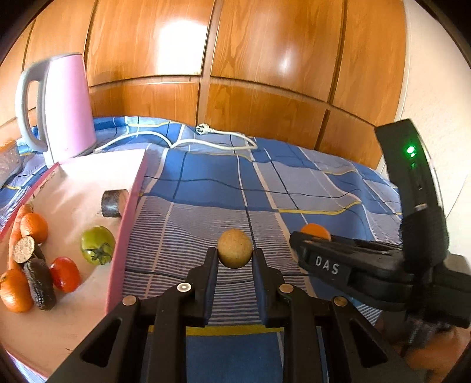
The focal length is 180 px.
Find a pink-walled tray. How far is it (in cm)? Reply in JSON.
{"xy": [129, 212], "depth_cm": 15.3}
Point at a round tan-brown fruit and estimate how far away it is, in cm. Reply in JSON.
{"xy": [235, 248], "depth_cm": 11.1}
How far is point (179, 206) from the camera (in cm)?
21.0
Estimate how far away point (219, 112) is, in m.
0.450
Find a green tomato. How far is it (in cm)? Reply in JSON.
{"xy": [98, 245], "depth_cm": 10.7}
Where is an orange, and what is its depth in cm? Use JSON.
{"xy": [316, 230], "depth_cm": 16.9}
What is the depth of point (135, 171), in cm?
24.3
